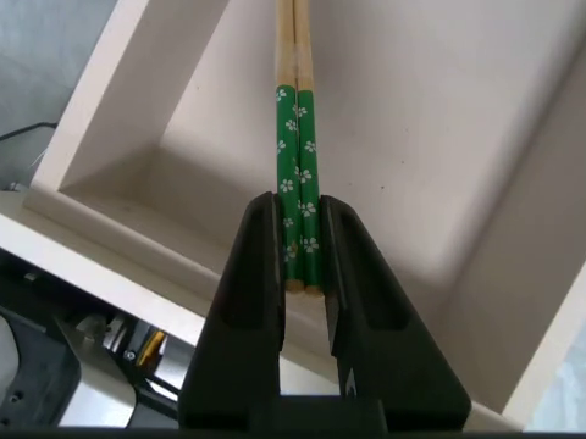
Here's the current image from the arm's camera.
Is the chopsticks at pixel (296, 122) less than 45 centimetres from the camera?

Yes.

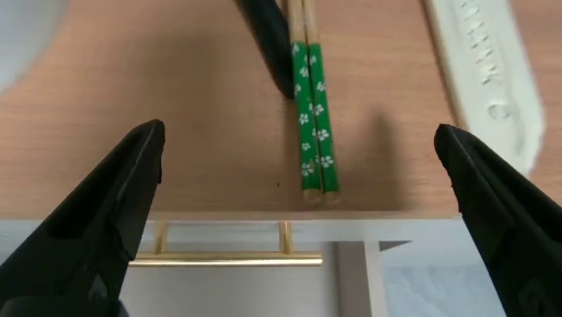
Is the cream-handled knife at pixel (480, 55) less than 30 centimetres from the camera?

Yes.

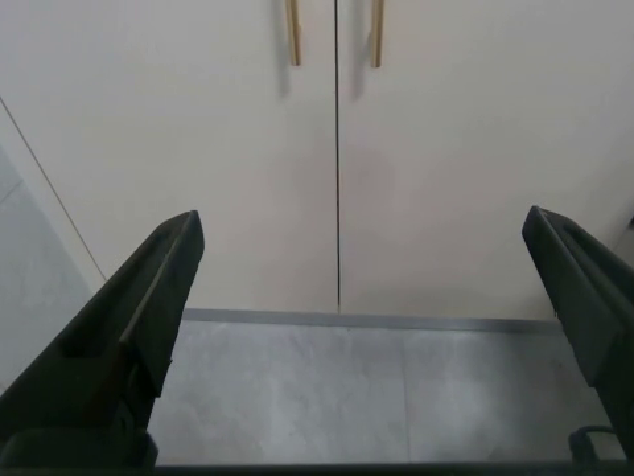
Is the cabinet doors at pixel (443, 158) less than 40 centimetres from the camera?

No.

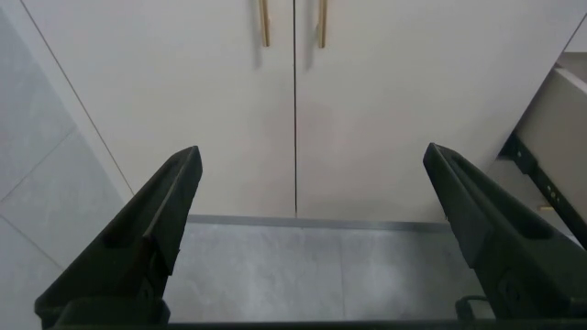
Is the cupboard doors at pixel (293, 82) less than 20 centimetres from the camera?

No.

